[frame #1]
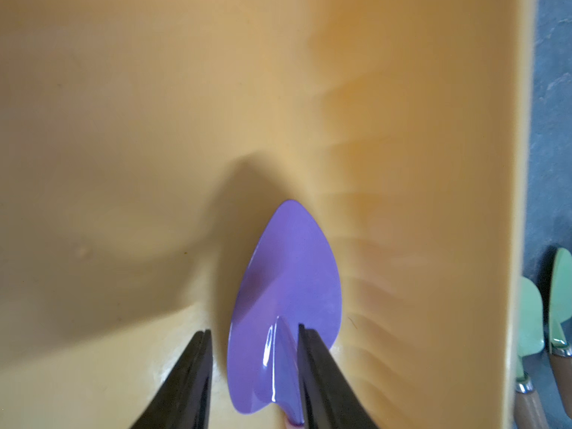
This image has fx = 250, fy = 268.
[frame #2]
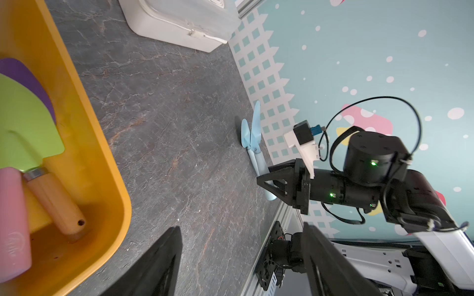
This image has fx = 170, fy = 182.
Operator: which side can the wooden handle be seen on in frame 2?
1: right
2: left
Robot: 2
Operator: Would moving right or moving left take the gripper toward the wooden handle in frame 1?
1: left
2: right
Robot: 2
